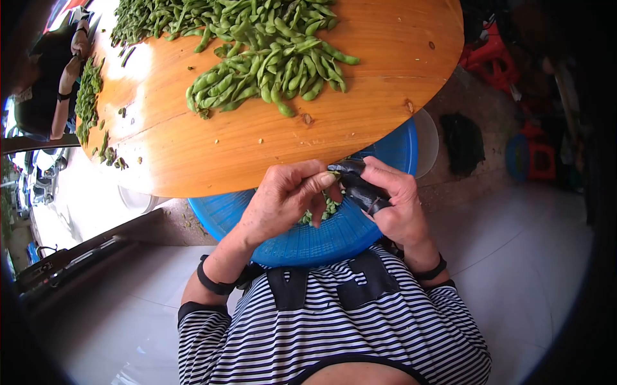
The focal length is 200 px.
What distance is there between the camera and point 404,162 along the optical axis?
296 mm

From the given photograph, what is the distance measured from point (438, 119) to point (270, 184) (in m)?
1.268

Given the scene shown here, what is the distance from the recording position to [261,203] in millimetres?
206

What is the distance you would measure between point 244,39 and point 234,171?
0.655 ft

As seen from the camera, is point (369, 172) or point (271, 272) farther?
point (271, 272)

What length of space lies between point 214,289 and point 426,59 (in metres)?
0.510

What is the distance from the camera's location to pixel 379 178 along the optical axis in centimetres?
20.1

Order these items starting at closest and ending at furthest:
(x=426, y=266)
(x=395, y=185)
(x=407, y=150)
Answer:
(x=395, y=185), (x=426, y=266), (x=407, y=150)

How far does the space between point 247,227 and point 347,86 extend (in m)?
0.227

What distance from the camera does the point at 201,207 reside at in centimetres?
32.4

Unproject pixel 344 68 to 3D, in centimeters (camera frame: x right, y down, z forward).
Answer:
(6.6, -16.3, 24.5)

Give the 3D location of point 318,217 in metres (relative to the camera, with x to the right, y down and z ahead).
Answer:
(0.025, 0.045, 0.247)

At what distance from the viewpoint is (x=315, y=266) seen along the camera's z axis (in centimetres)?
29.7

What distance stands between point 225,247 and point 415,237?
22.4cm

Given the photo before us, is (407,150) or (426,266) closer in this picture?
(426,266)

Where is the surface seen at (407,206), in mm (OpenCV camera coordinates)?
(117, 27, 187)

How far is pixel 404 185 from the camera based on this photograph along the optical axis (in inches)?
7.48

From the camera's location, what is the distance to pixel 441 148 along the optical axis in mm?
1012

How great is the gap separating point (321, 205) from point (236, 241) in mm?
114

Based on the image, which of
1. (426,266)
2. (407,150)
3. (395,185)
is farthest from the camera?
(407,150)

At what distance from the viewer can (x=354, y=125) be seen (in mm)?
257

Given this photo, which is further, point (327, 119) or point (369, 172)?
point (327, 119)

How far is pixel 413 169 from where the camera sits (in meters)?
0.281
